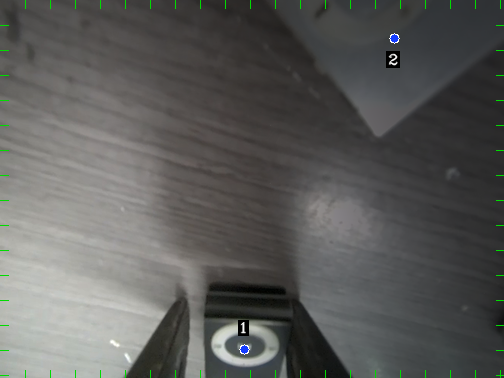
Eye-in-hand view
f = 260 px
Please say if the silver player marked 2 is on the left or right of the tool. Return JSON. {"value": "right"}
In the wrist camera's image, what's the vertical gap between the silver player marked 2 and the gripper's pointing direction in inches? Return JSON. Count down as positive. {"down_in": -3.4}
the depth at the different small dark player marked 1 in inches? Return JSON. {"value_in": 3.3}
